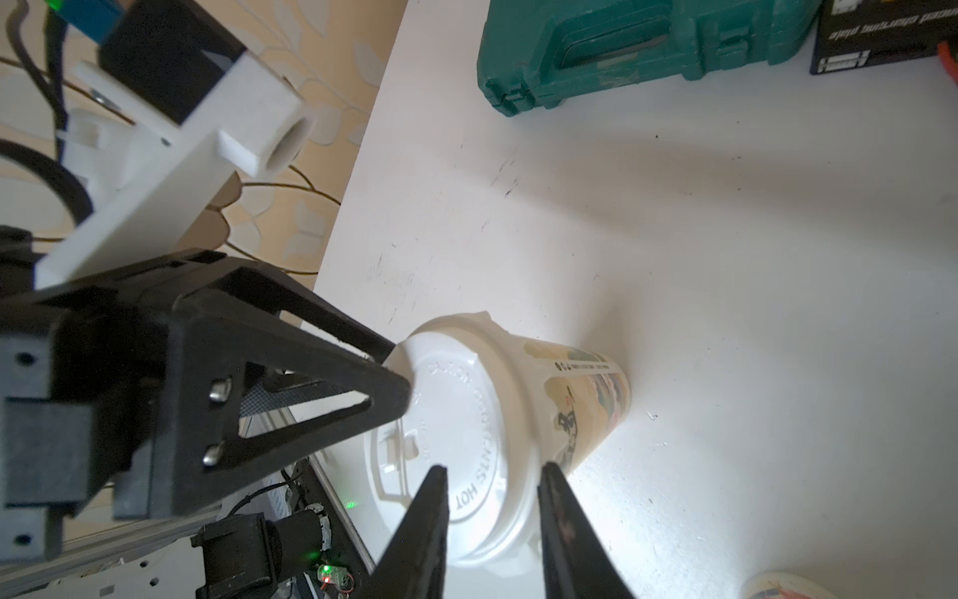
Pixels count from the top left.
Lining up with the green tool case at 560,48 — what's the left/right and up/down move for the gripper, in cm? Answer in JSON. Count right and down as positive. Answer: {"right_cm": 6.0, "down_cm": -13.5}
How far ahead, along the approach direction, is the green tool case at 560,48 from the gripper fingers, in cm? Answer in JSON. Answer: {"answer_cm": 28.5}
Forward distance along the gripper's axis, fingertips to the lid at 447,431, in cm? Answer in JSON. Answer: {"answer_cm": 3.2}
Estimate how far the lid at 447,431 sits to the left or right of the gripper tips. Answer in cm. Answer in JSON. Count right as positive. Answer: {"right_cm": -1.6}
